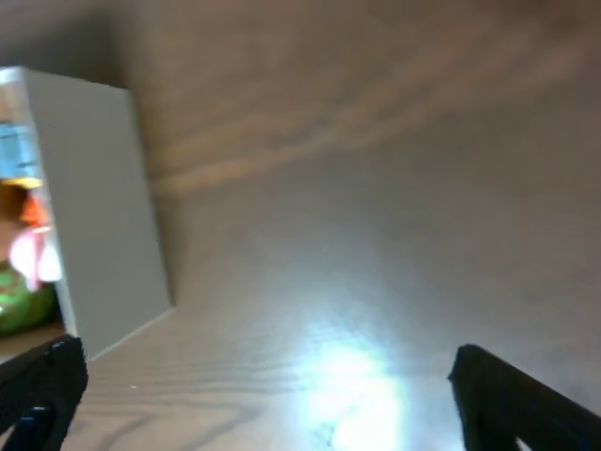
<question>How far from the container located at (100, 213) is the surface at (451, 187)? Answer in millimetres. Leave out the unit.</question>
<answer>234</answer>
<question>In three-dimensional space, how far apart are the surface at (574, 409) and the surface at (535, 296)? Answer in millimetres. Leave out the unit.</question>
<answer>218</answer>
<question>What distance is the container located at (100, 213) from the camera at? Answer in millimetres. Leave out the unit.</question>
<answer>271</answer>
